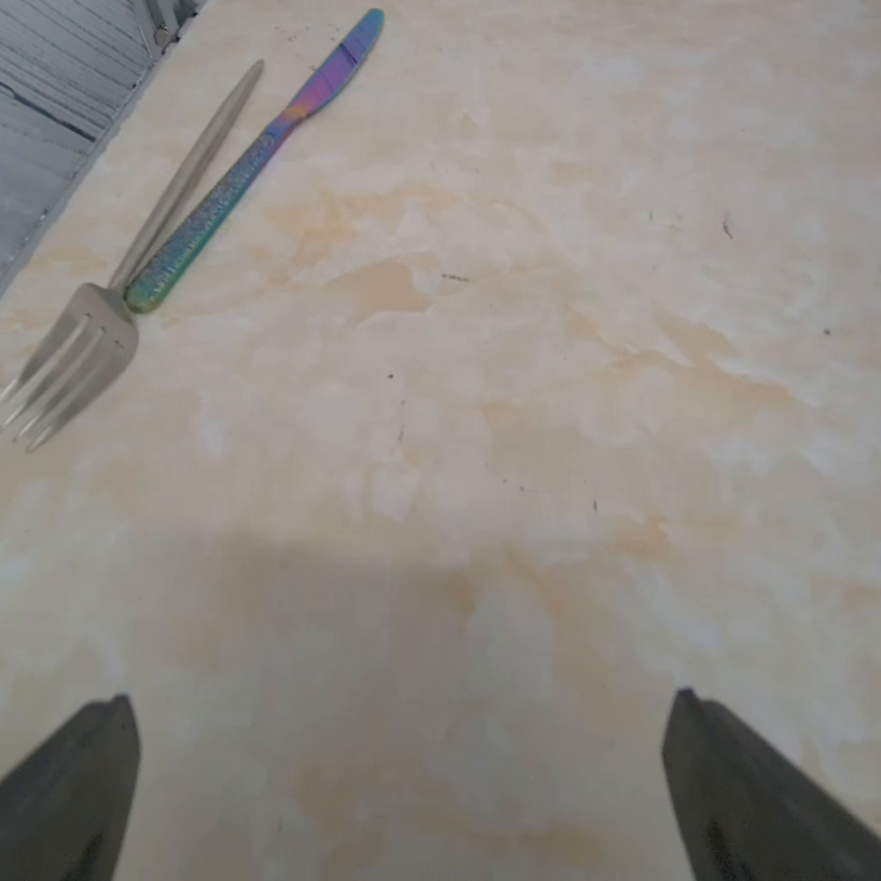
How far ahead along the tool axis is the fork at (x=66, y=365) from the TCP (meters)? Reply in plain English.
In the gripper's forward direction, the gap from the tips to the fork at (x=66, y=365) measures 0.113 m.

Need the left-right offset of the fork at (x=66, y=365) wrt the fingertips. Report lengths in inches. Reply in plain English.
I need to move sideways to line up with the fork at (x=66, y=365), and the move is 4.0 in left.

